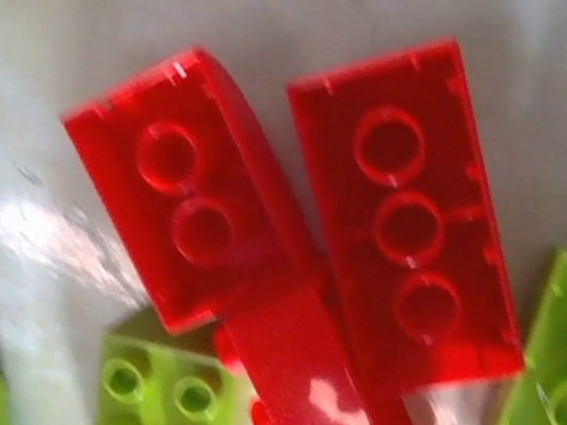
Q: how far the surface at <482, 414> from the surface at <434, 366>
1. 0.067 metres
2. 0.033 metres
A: 2
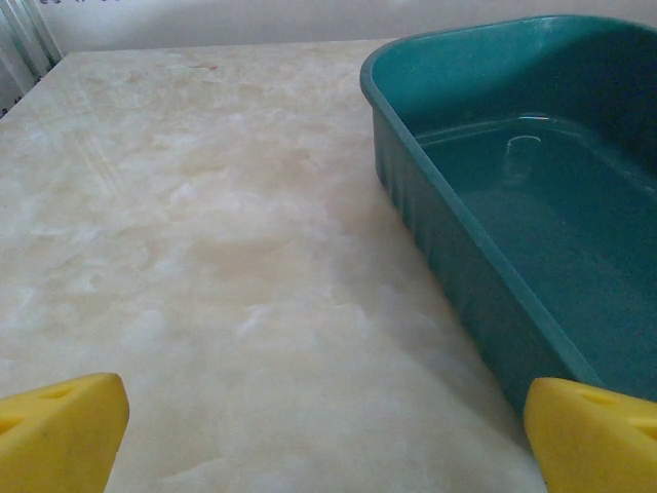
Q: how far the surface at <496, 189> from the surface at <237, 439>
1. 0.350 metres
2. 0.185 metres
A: 2
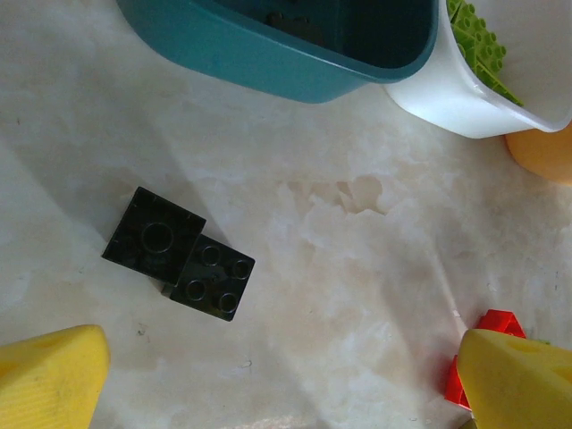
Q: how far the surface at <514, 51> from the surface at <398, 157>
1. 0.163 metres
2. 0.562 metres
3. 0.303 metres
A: 1
